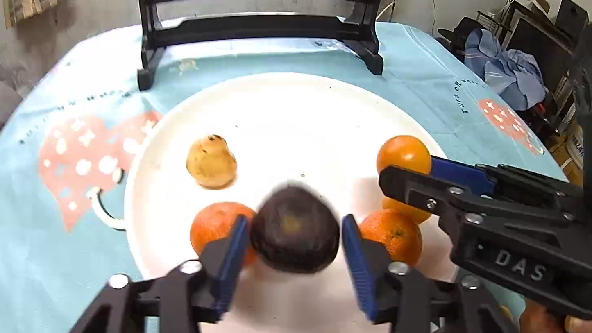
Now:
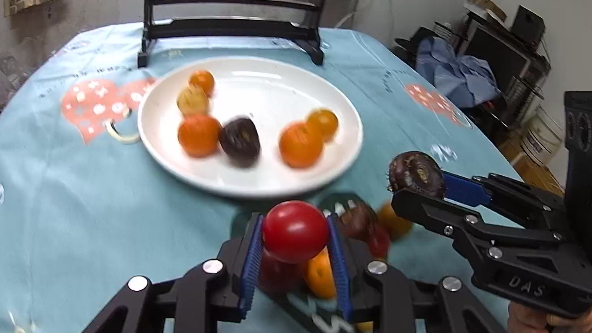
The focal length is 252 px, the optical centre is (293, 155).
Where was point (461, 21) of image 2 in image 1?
[503, 11]
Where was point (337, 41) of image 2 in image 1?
[391, 40]
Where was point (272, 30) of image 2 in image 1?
[315, 28]
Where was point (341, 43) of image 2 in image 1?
[396, 42]
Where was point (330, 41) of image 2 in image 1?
[383, 40]
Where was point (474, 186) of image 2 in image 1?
moved
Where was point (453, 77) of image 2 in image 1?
[504, 75]
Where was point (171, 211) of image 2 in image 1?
out of view
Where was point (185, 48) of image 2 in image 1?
[201, 58]
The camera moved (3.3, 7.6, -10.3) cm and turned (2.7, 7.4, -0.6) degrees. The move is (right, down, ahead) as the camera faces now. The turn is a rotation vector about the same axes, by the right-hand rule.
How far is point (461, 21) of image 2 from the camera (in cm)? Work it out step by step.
Same point in image 1: (503, 11)
Lens distortion: too large to triangulate
Estimated depth ≈ 123.3 cm
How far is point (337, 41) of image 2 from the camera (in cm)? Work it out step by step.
Same point in image 1: (391, 40)
Lens distortion: too large to triangulate
Estimated depth ≈ 61.6 cm
